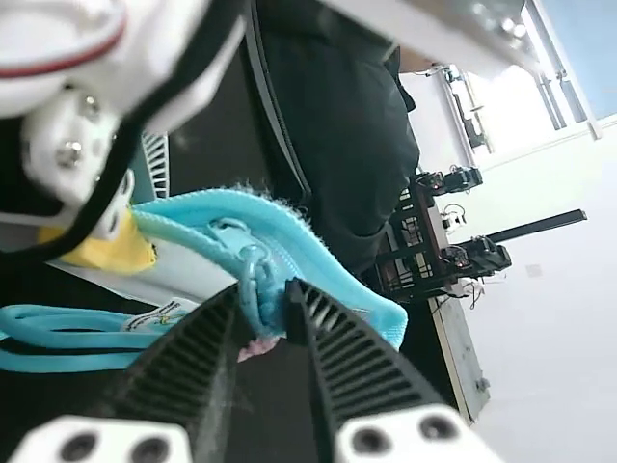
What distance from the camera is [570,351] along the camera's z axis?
8.775ft

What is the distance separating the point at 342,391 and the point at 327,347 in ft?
0.044

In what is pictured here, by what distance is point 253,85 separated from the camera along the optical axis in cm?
56.1

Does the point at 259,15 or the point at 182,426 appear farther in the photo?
the point at 259,15

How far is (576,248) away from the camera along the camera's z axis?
272.4 centimetres

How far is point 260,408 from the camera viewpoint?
1.280 ft

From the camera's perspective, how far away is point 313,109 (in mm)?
625

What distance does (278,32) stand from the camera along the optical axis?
0.644 metres

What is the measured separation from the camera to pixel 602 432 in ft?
8.389

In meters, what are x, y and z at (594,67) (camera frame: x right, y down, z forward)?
(1.786, -1.060, 2.796)

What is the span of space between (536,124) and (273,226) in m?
3.253

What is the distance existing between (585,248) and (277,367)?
2843mm

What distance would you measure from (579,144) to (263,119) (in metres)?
2.862

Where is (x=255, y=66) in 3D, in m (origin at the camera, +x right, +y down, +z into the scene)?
(-0.082, -0.223, 0.586)

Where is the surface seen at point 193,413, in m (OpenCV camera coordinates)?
(-0.023, 0.034, 0.082)

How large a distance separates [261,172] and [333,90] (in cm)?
18.7

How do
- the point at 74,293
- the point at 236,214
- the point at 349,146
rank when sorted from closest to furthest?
the point at 236,214 < the point at 74,293 < the point at 349,146

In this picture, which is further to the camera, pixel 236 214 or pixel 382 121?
pixel 382 121

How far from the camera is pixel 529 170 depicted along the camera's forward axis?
9.443 ft

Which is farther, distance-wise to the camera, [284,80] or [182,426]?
[284,80]

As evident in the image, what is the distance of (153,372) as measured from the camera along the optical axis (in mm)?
89

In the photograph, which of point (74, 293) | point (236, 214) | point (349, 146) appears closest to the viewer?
point (236, 214)

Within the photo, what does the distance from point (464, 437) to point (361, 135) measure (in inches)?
22.57
